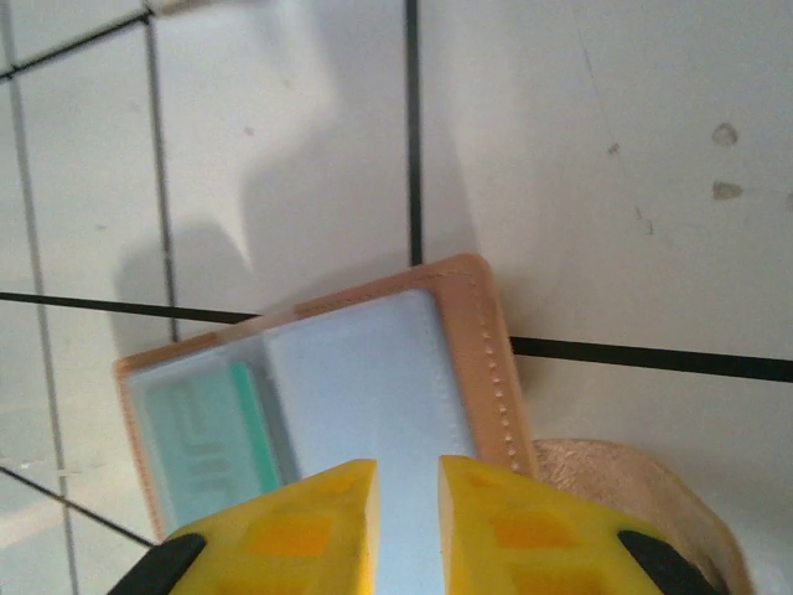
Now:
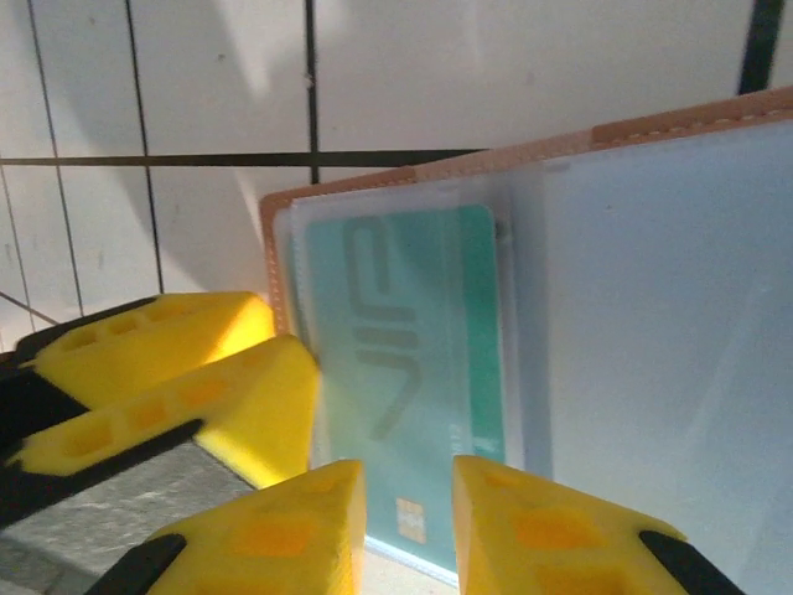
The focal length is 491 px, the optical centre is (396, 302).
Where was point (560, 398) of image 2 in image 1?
hidden
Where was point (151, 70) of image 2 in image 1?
[47, 228]
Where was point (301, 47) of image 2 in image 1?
[158, 229]
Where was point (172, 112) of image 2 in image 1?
[64, 263]
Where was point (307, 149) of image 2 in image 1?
[167, 304]
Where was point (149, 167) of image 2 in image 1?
[46, 306]
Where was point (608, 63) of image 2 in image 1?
[343, 269]
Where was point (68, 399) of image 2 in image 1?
out of view
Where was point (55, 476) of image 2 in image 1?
out of view
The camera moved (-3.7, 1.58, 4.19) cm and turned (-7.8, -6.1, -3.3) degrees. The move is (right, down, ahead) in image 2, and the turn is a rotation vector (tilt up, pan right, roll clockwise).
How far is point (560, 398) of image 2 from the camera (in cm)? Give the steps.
Match in image 1: hidden, so can't triangulate
Depth by eye ~ 10.5 cm
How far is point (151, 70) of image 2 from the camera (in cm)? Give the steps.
Match in image 1: (47, 228)
Lens distortion: small
With the camera's turn undone = (47, 228) rotated by (7.8, 6.1, 3.3) degrees = (117, 147)
Shift in y = 147 - 70 = 77 px
Pixels from centre = 147 - 302 = -155 px
Depth = (focal length * move down - pixels from centre * move ahead) / shift = (491 * 1.58 - (-155) * 4.19) / 77 = (775.78 - (-649.45)) / 77 = 1425.23 / 77 = 18.5 cm
